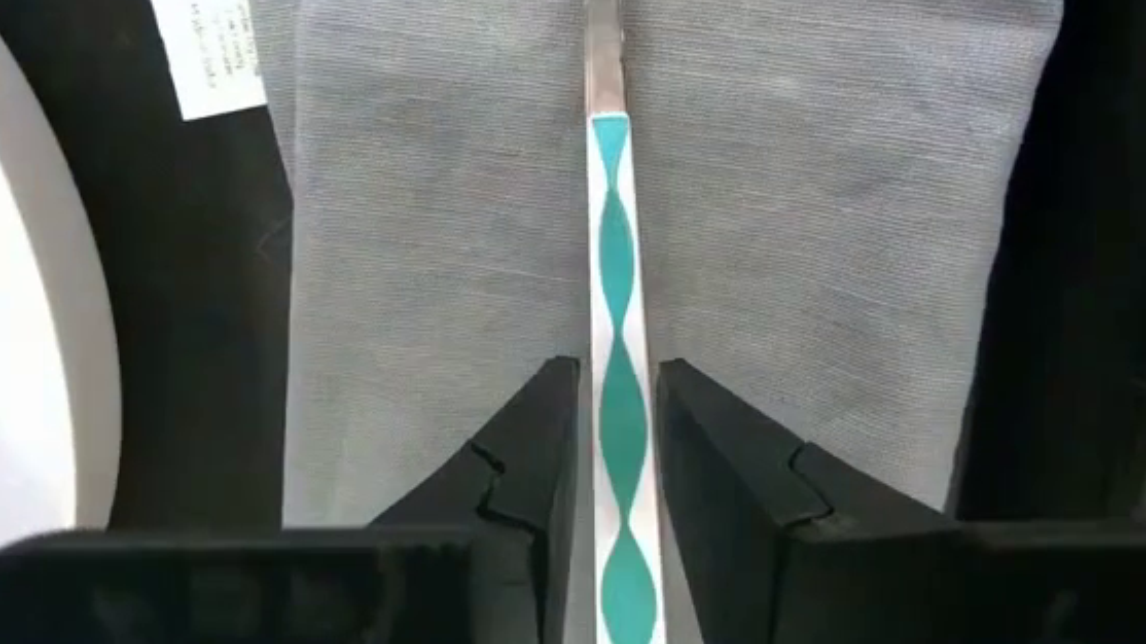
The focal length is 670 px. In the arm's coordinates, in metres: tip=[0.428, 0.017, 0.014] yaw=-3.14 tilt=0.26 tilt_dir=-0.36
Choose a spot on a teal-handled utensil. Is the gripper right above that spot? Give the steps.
Teal-handled utensil: at (612, 305)
Where the gripper would land: (636, 391)
Gap right in the picture ≈ -0.005 m
Gap up in the picture ≈ 0.013 m
Picture right, in the arm's axes = (cos(yaw), sin(yaw)) = (cos(-3.14), sin(-3.14)) = (-1.000, -0.002)
Picture up, in the arm's axes = (-sin(yaw), cos(yaw)) = (0.002, -1.000)
Move = gap right × picture right + gap up × picture up = -0.005 × (-1.000, -0.002) + 0.013 × (0.002, -1.000) = (0.005, -0.013) m
Goal = tip + move = (0.428, 0.017) + (0.005, -0.013) = (0.433, 0.004) m
Length of the move = √(0.005² + (-0.013)²) = 0.014 m
Lined up (within 0.02 m)? 0.014 < 0.02, so yes
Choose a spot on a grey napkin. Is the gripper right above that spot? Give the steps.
Grey napkin: at (817, 161)
Where the gripper would land: (636, 391)
Gap right in the picture ≈ 0.026 m
Gap up in the picture ≈ 0.037 m
Picture right, in the arm's axes = (cos(yaw), sin(yaw)) = (cos(-3.14), sin(-3.14)) = (-1.000, -0.002)
Picture up, in the arm's axes = (-sin(yaw), cos(yaw)) = (0.002, -1.000)
Move = gap right × picture right + gap up × picture up = 0.026 × (-1.000, -0.002) + 0.037 × (0.002, -1.000) = (-0.026, -0.037) m
Goal = tip + move = (0.428, 0.017) + (-0.026, -0.037) = (0.402, -0.020) m
Length of the move = √((-0.026)² + (-0.037)²) = 0.045 m
Lined up (within 0.02 m)? 0.045 ≥ 0.02, so no
